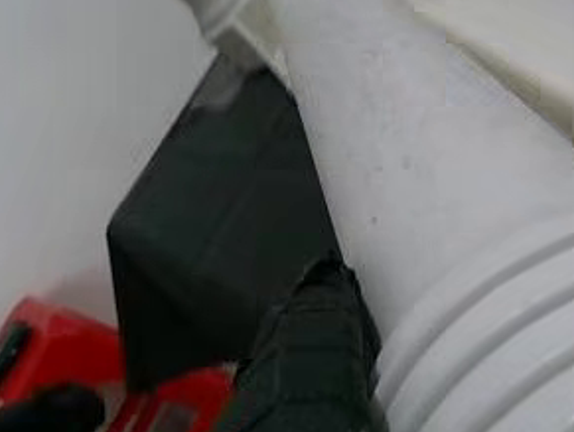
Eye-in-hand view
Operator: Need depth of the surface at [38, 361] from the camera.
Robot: The distance between the lens and the surface at [38, 361] is 1119 millimetres.
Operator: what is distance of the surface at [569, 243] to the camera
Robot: In camera coordinates, the surface at [569, 243] has a depth of 67 millimetres.
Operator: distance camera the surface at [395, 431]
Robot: The surface at [395, 431] lies at roughly 68 millimetres from the camera.
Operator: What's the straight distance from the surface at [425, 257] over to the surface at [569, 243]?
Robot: The straight-line distance between the surface at [425, 257] and the surface at [569, 243] is 19 millimetres.
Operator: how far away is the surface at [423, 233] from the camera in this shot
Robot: Seen from the camera, the surface at [423, 233] lies at a depth of 85 millimetres.
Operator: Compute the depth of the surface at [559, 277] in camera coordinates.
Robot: The camera sees the surface at [559, 277] at a depth of 66 millimetres.
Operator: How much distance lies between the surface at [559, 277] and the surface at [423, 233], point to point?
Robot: The straight-line distance between the surface at [559, 277] and the surface at [423, 233] is 21 millimetres.
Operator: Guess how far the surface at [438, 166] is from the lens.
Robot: The camera's distance to the surface at [438, 166] comes out to 91 millimetres.
